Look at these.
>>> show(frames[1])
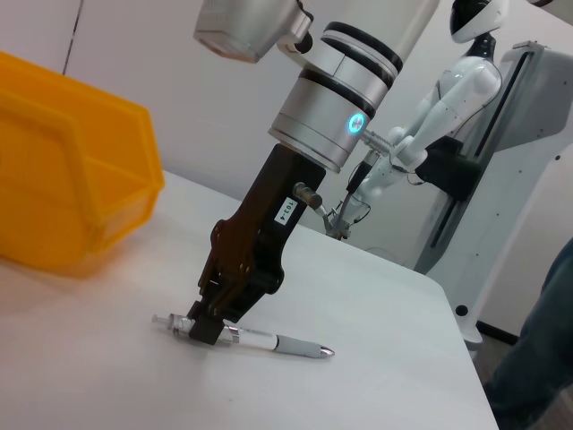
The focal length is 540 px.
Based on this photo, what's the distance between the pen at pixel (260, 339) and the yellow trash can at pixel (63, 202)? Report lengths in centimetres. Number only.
17.3
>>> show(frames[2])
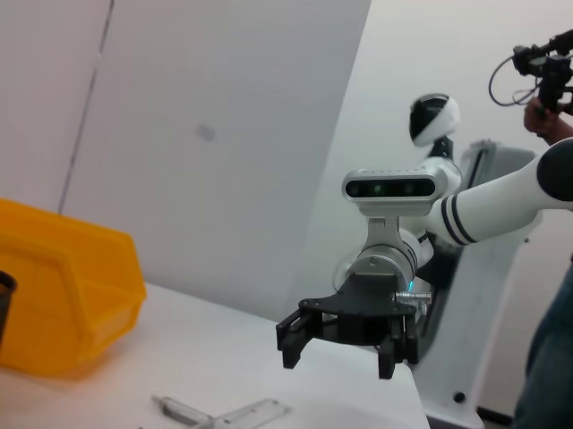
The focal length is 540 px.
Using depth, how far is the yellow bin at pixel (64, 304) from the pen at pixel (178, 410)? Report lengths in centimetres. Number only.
13.4
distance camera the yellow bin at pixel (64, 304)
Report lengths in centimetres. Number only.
46.5
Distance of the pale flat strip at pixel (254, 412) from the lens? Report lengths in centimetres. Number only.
52.5
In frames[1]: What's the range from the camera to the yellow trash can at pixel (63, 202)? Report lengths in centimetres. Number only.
37.9
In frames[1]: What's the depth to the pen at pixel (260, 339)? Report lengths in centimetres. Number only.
41.3
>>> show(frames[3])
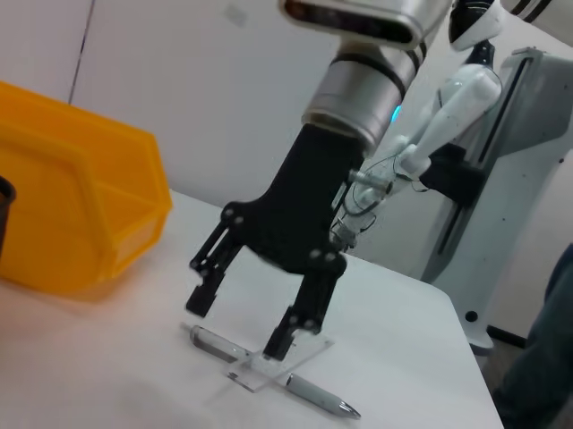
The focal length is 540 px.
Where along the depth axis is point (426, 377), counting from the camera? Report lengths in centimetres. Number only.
49.1
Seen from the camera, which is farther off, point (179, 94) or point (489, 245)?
point (489, 245)
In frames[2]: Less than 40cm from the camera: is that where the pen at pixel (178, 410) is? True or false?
false
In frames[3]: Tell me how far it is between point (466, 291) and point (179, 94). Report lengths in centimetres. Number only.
155.5
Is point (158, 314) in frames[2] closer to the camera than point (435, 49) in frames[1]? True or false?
true
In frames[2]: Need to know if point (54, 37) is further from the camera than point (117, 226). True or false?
false
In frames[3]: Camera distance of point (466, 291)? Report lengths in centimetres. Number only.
202.1
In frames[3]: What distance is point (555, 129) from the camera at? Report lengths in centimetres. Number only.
184.8
